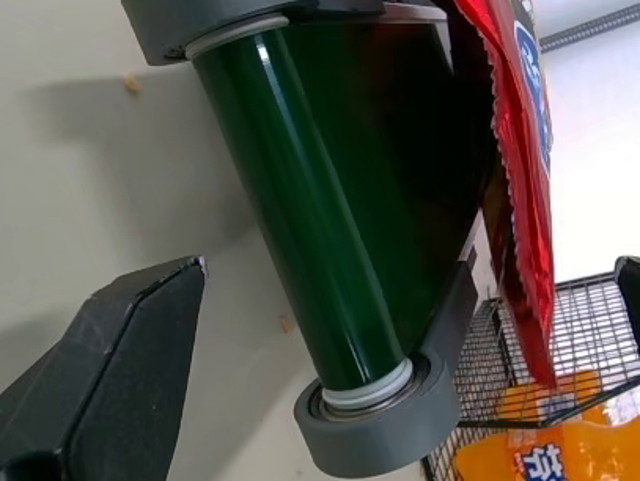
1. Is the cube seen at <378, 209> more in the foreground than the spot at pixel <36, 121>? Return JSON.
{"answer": null}
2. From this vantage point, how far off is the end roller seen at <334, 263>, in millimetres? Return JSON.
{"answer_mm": 135}
